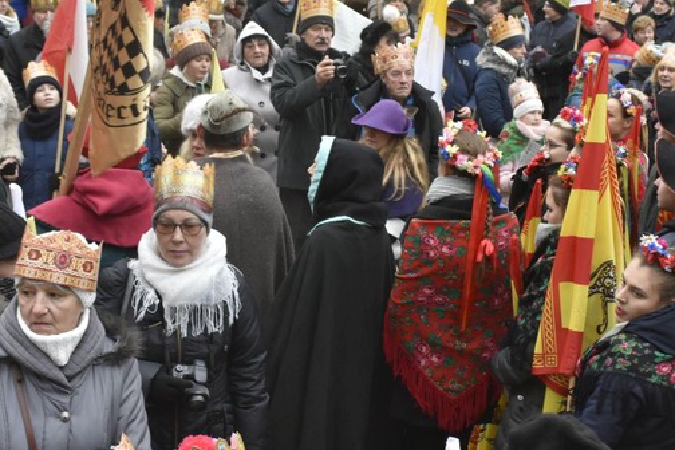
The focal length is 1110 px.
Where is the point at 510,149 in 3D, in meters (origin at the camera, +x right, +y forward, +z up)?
(1.09, 6.94, 0.47)

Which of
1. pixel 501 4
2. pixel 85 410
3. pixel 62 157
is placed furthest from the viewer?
pixel 501 4

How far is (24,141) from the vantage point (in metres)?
6.57

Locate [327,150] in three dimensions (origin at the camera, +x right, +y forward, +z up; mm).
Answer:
(-40, 4488, 300)

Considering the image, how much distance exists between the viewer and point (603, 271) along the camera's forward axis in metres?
4.08

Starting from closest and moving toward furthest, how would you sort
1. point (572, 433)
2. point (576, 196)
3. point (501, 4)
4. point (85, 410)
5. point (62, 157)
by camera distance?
point (572, 433) → point (85, 410) → point (576, 196) → point (62, 157) → point (501, 4)

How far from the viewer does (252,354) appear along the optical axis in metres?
4.06

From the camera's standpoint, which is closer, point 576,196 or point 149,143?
point 576,196

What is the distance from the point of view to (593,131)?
3.97 meters

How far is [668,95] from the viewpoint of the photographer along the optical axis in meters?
6.69

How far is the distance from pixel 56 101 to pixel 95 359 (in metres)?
3.47

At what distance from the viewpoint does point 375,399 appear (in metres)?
4.67

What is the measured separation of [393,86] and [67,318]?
3.62m

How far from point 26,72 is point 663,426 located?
460 centimetres

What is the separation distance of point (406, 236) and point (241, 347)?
2.68 ft

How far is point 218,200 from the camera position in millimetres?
4876

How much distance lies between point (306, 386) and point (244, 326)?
0.61 meters

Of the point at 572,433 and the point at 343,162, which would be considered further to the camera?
the point at 343,162

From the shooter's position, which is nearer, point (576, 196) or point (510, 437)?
point (510, 437)

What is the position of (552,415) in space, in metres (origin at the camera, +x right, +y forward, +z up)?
(0.51, 2.61, -0.45)

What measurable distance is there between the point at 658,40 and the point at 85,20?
9570 mm

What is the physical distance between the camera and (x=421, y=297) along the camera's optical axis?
441 centimetres

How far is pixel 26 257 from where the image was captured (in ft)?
10.9
